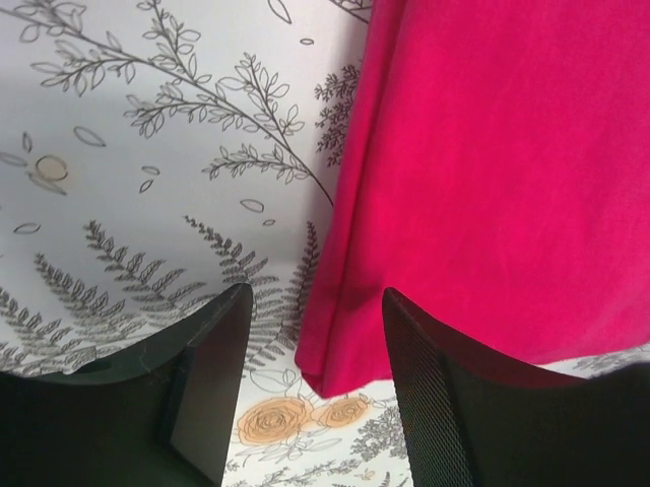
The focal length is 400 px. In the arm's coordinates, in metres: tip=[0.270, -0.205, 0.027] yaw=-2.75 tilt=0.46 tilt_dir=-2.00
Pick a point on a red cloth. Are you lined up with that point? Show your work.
Red cloth: pixel (493, 193)
Going straight down, the gripper lands at: (313, 295)
Error right in the image ≈ 0.064 m
Error up in the image ≈ 0.035 m
Image right, in the arm's axes = (cos(yaw), sin(yaw)) = (cos(-2.75), sin(-2.75)) = (-0.924, -0.382)
Image up, in the arm's axes = (-sin(yaw), cos(yaw)) = (0.382, -0.924)
Move = error right × image right + error up × image up = 0.064 × (-0.924, -0.382) + 0.035 × (0.382, -0.924) = (-0.046, -0.057) m
Target = tip + move = (0.270, -0.205) + (-0.046, -0.057) = (0.224, -0.262) m
Distance to move = √((-0.046)² + (-0.057)²) = 0.073 m
Lined up (within 0.02 m)? 0.073 ≥ 0.02, so no
